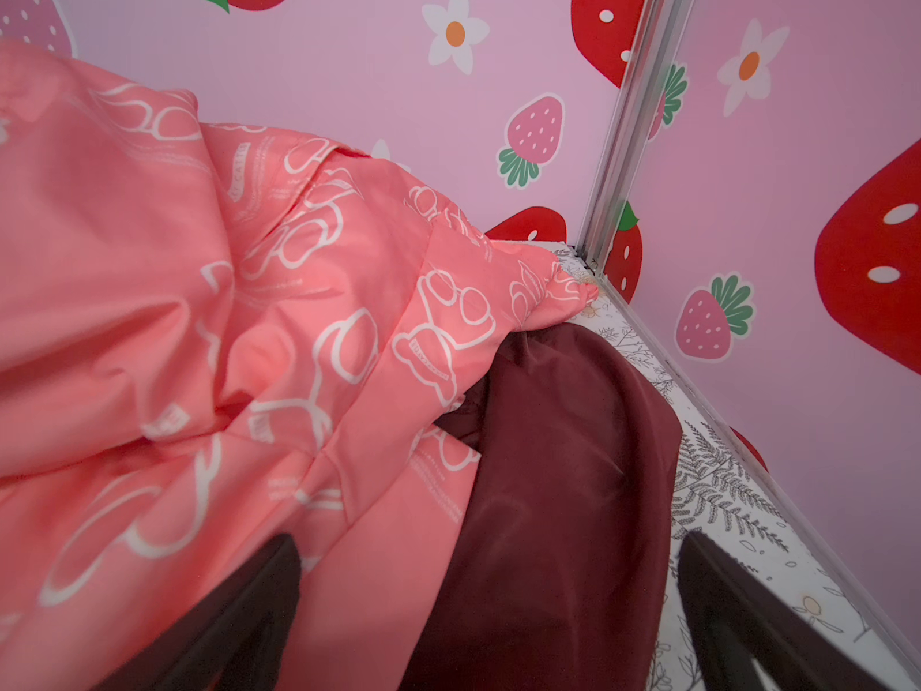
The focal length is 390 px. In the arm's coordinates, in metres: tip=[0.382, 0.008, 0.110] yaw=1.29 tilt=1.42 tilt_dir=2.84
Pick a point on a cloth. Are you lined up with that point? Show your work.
Cloth: pixel (547, 608)
Going straight down, the gripper lands at: (456, 672)
Gap right in the image: about 0.036 m
Gap up in the image: about 0.021 m
Image right, in the arm's axes = (cos(yaw), sin(yaw)) = (cos(1.29), sin(1.29)) = (0.277, 0.961)
Image up, in the arm's axes = (-sin(yaw), cos(yaw)) = (-0.961, 0.277)
Move = gap right * image right + gap up * image up = 0.036 * (0.277, 0.961) + 0.021 * (-0.961, 0.277) = (-0.010, 0.040) m
New position = tip + move = (0.382, 0.008) + (-0.010, 0.040) = (0.372, 0.048) m
Length of the move = sqrt((-0.010)^2 + 0.040^2) = 0.041 m
Lined up (within 0.02 m)? 0.041 >= 0.02, so no
